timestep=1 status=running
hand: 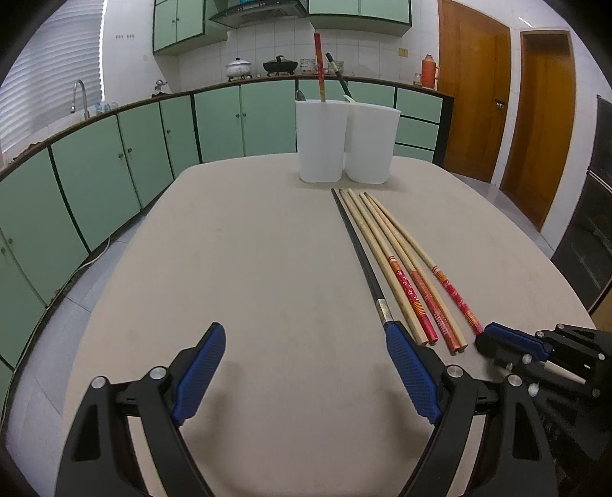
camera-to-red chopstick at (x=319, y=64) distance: 20.2 centimeters.
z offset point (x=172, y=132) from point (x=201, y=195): 111.4 centimeters.
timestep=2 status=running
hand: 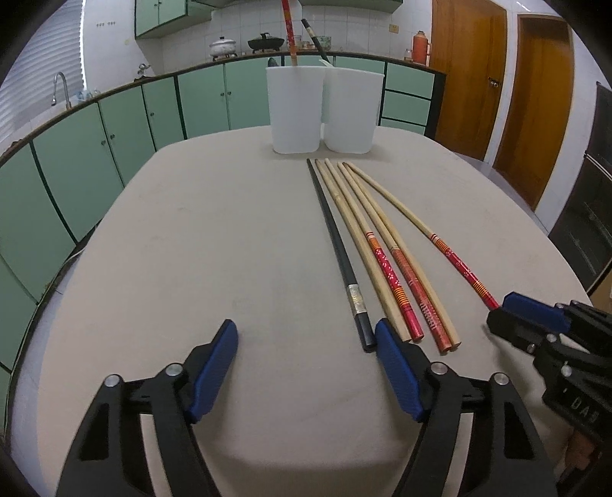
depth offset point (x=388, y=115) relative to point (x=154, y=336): 131.6 centimeters.
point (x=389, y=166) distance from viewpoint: 27.6 centimeters.
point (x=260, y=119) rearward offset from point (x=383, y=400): 150.2 centimeters.
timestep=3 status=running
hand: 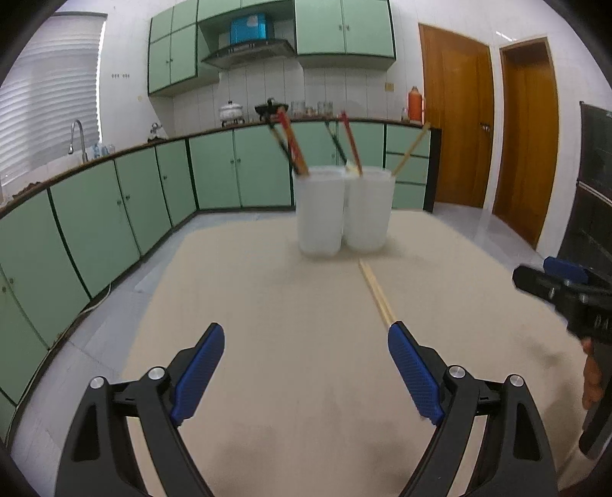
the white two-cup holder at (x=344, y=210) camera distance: 33.7 centimeters.
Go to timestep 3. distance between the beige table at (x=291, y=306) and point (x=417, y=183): 179.9 centimeters.
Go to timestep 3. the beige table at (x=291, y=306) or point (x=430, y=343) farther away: The beige table at (x=291, y=306).
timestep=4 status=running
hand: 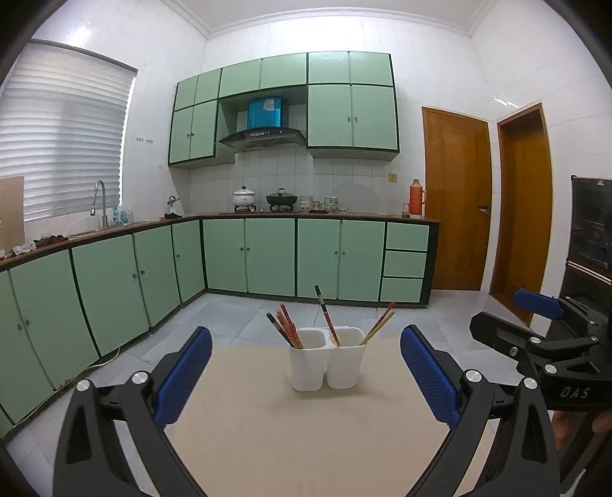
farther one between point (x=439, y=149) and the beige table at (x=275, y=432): Point (x=439, y=149).
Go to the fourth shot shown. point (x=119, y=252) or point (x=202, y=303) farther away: Point (x=202, y=303).
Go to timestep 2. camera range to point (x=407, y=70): 113.2 centimeters.
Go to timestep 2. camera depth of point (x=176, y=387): 6.4 centimeters.
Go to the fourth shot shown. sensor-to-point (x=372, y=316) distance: 181.6 centimeters.
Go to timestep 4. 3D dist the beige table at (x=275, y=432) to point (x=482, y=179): 285.6 centimeters.
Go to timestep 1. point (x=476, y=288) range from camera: 17.6 centimeters.
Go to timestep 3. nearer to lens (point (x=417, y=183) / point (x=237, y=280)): Point (x=237, y=280).
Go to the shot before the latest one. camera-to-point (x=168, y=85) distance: 148.4 centimeters.
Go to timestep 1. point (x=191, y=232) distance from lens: 23.8 centimeters.
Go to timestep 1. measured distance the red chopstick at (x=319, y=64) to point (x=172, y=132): 179.8 centimeters.
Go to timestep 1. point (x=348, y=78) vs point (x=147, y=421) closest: Point (x=147, y=421).
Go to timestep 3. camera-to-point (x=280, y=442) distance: 13.5 centimeters.
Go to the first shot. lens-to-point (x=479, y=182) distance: 191.9 centimeters.
